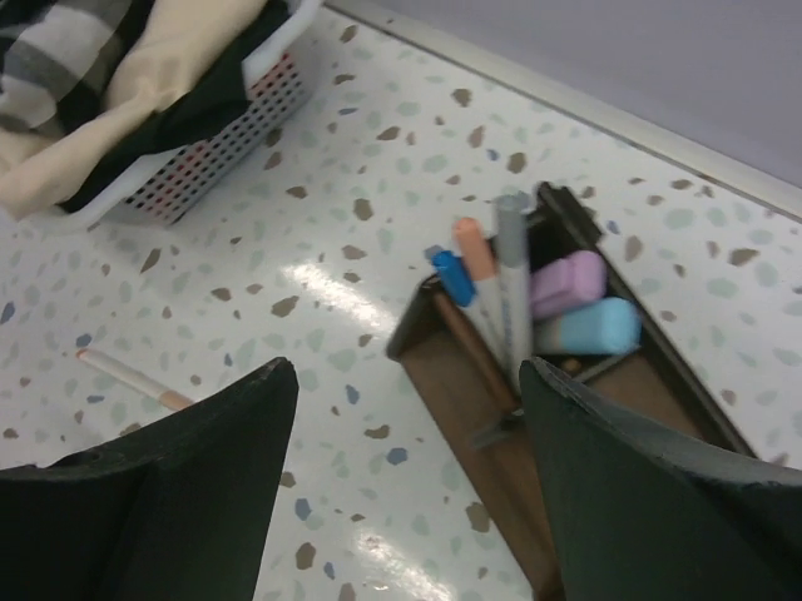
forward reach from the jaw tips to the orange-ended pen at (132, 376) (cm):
13.7
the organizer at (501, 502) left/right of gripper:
right
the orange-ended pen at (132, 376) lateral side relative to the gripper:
left
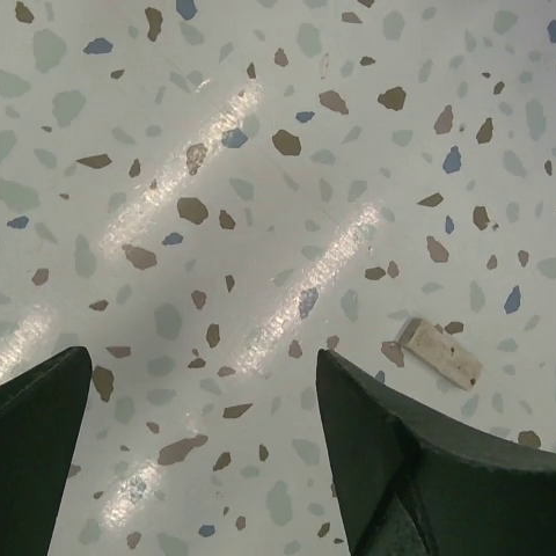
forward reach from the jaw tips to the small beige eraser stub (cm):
7.3
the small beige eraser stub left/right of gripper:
right
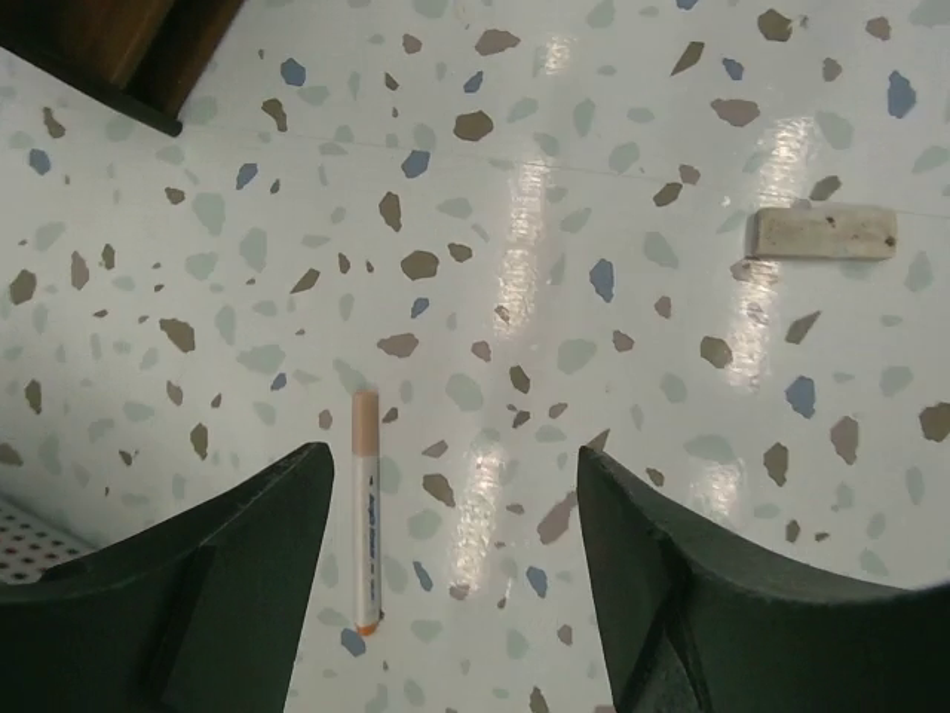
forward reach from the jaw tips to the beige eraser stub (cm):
12.0
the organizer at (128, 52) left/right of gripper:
left
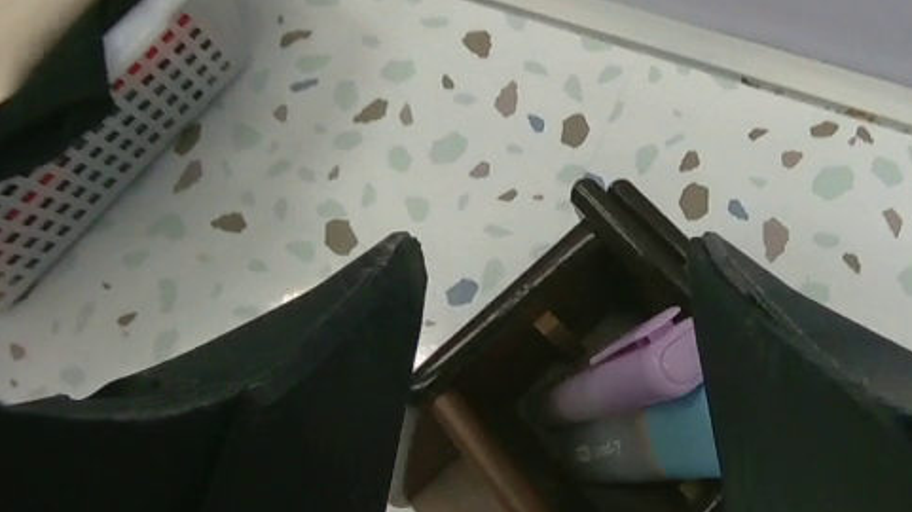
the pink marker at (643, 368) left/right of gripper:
right
